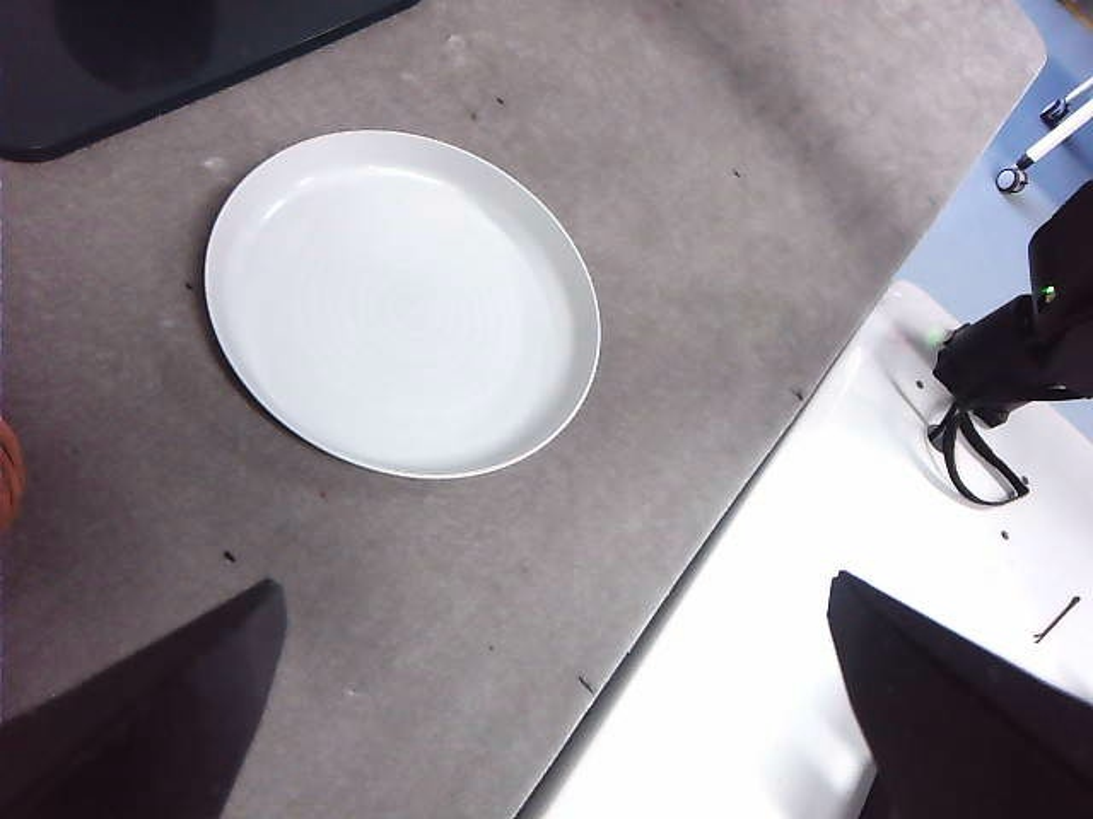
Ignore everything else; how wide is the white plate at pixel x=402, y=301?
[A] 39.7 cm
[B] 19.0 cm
B
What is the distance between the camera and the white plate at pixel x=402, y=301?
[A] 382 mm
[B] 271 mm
A
